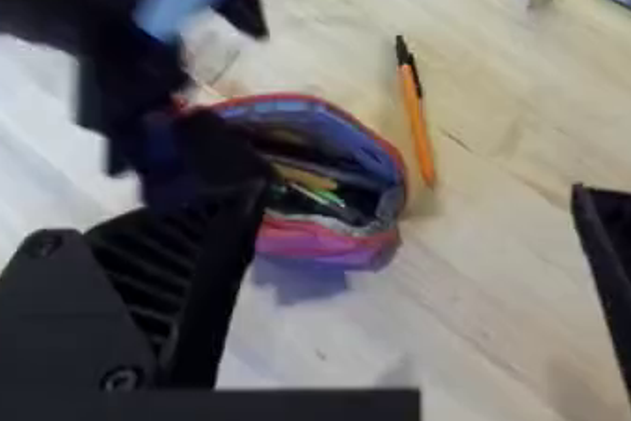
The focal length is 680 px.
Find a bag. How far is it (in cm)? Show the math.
Pixel: (339, 190)
Opposite edges: (308, 95), (308, 261)
Size in pixels = 261 − 95 = 166 px
True size ≈ 12.3 cm
Depth = focal length × true size ÷ size in pixels = 680 × 12.3 ÷ 166 = 50.4 cm
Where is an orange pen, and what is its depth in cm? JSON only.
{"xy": [410, 75], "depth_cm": 61.4}
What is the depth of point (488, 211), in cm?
57.3
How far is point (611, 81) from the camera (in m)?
0.621
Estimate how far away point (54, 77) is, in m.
0.625
